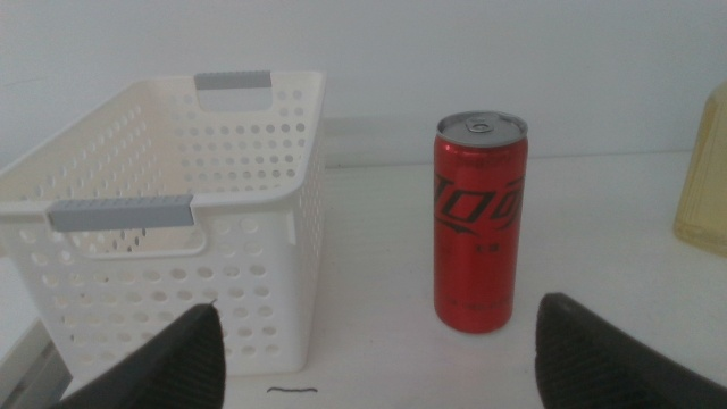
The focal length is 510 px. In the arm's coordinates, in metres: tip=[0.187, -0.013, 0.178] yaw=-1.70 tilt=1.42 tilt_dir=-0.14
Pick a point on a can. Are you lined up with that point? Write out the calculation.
Can: at (477, 222)
Going straight down, the gripper lands: below the image
Gap right in the image ~ 0.066 m
Gap up in the image ~ 0.175 m
Image right, in the arm's axes = (cos(yaw), sin(yaw)) = (cos(-1.70), sin(-1.70)) = (-0.129, -0.992)
Image up, in the arm's axes = (-sin(yaw), cos(yaw)) = (0.992, -0.129)
Move = gap right * image right + gap up * image up = 0.066 * (-0.129, -0.992) + 0.175 * (0.992, -0.129) = (0.165, -0.088) m
Target = tip + move = (0.187, -0.013) + (0.165, -0.088) = (0.352, -0.101) m
Length of the move = sqrt(0.165**2 + (-0.088)**2) = 0.187 m
Lined up (within 0.02 m)? 0.187 >= 0.02, so no
